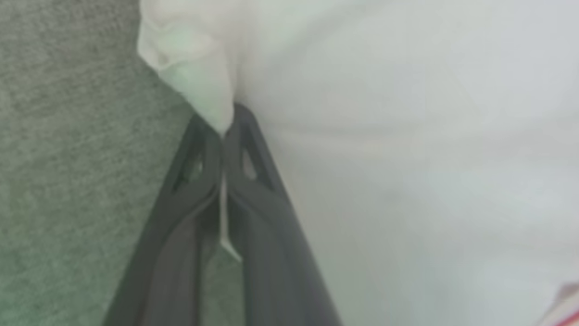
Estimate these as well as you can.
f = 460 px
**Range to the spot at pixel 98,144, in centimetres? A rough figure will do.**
It's about 9 cm away.

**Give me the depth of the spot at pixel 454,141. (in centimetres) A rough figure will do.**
It's about 11 cm away.

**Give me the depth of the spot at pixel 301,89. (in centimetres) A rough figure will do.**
Looks like 10 cm.

